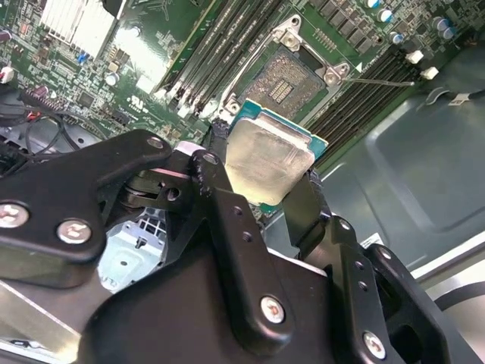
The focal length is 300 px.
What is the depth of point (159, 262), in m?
0.27
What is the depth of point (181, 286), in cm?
6.5
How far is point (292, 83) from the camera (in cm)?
25.3
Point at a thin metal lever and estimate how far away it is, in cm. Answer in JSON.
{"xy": [379, 80], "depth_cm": 25.0}
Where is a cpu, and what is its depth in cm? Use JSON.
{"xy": [265, 162], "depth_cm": 14.3}
